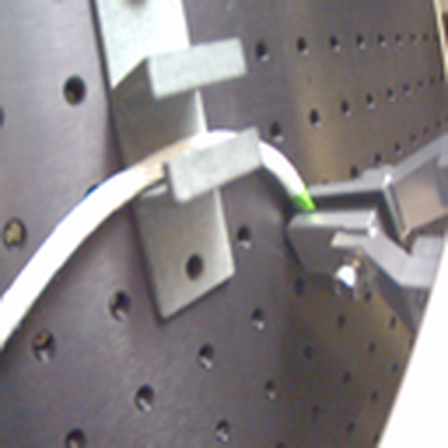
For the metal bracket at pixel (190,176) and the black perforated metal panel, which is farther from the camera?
The farther one is the black perforated metal panel.
